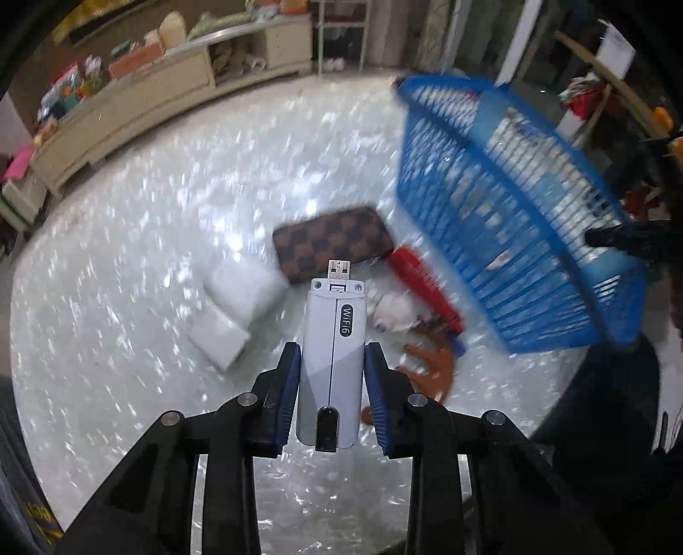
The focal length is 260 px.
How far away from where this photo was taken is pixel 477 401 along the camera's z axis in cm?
19.6

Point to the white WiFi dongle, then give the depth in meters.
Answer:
(333, 354), 0.112 meters

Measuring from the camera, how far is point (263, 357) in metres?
0.207

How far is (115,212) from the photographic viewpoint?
258mm

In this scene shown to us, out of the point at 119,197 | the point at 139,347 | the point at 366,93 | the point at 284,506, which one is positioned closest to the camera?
the point at 284,506

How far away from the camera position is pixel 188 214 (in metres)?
0.259

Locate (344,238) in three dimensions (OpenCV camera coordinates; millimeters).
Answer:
(8, -40, 232)

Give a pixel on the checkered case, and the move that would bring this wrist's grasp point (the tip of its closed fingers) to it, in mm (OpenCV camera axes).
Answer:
(333, 243), offset (-1, -69, 99)

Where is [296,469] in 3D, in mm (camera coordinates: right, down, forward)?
(-31, 150, 170)

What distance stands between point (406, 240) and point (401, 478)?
22.6 centimetres

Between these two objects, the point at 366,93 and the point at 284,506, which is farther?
the point at 366,93

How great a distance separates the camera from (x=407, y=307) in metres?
0.201

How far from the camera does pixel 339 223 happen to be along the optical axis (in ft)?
0.784

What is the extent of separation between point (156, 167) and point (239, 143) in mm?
133

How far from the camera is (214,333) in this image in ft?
0.607

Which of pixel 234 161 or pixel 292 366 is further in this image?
pixel 234 161

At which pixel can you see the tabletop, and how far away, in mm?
(128,265), 230 mm

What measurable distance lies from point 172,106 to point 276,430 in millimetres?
1612

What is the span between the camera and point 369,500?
16.1 cm

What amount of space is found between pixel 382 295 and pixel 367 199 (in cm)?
11.4

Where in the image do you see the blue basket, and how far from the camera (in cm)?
[534, 239], 12.9 cm
